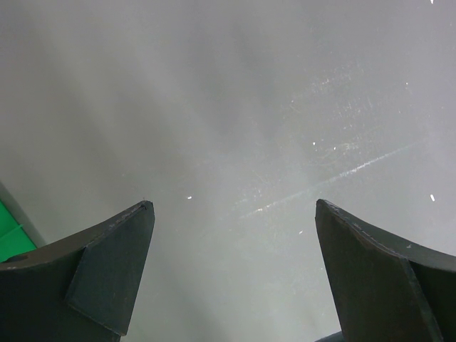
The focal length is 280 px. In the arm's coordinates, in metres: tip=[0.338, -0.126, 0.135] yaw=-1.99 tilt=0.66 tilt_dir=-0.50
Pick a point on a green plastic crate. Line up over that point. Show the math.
Green plastic crate: pixel (15, 241)
Going straight down, the gripper lands at: (227, 165)
Gap right in the image ≈ -0.191 m
Gap up in the image ≈ -0.063 m
Image right, in the arm's axes = (cos(yaw), sin(yaw)) = (cos(-1.99), sin(-1.99)) = (-0.407, -0.913)
Image up, in the arm's axes = (-sin(yaw), cos(yaw)) = (0.913, -0.407)
Move = gap right × image right + gap up × image up = -0.191 × (-0.407, -0.913) + (-0.063) × (0.913, -0.407) = (0.020, 0.200) m
Target = tip + move = (0.338, -0.126) + (0.020, 0.200) = (0.358, 0.074) m
Distance to move = √(0.020² + 0.200²) = 0.201 m
Lined up before the move (within 0.02 m)? 0.201 ≥ 0.02, so no
